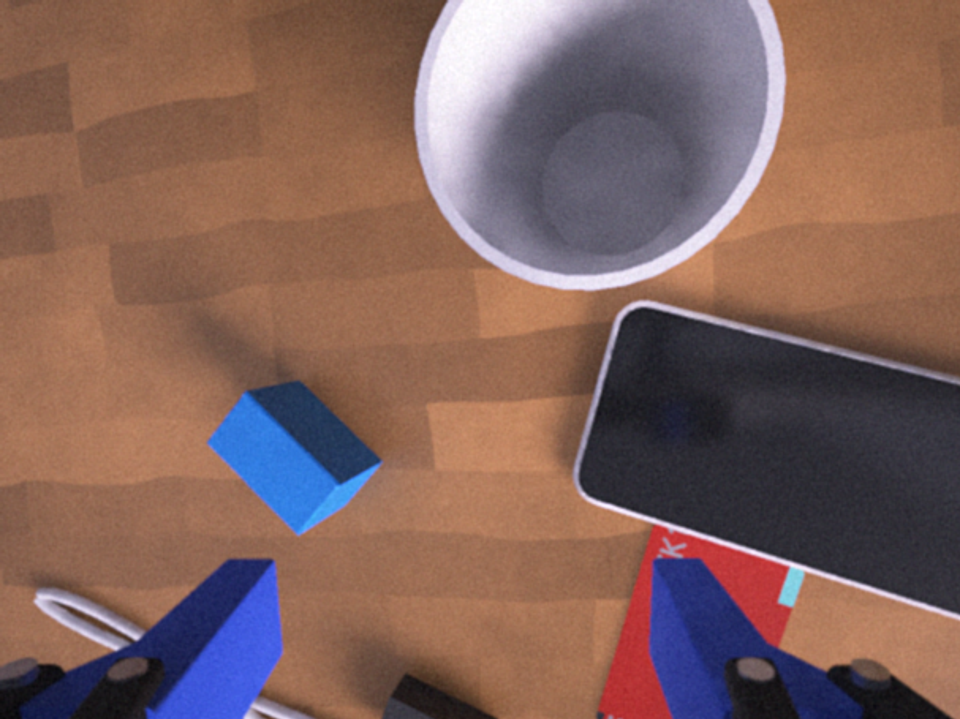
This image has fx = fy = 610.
**Question:** Does the block at 293,452 sit on the left-hand side of the gripper in this picture? Write 1 for yes and 0 for no.
**Answer:** 1

**Question:** image from the wrist: is it up or down to get on the cup
Tell me briefly.
**Answer:** Up in the wrist-cam view.

**Question:** Pixel 589,550 or pixel 117,528: which one is nearer the fingertips? Tell me briefly.
**Answer:** Looks like pixel 589,550.

**Question:** find the forward offset of the phone from the fingertips along the approach axis
Roughly is fine. Tell me briefly.
**Answer:** 9cm from the fingertips.

